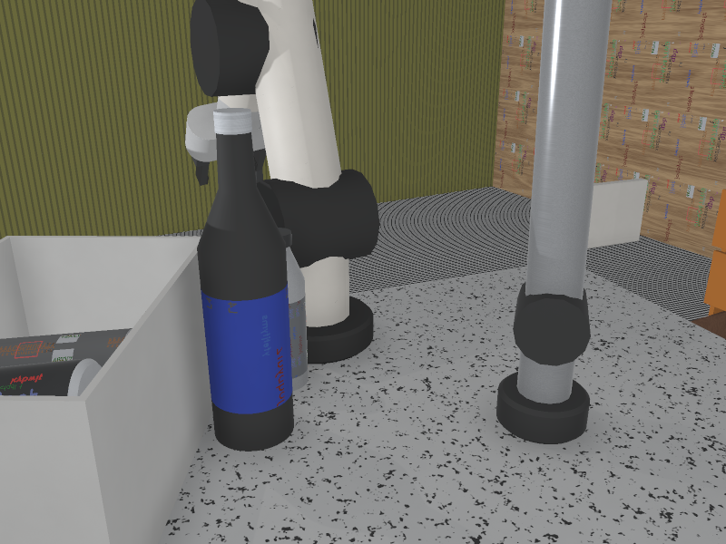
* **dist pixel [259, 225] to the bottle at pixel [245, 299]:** 6 cm
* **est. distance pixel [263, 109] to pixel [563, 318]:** 39 cm
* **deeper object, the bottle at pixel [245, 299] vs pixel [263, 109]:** pixel [263, 109]
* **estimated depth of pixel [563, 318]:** 58 cm
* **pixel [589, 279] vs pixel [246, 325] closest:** pixel [246, 325]
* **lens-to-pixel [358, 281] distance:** 295 cm
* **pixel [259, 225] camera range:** 56 cm
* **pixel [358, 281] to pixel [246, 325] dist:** 239 cm
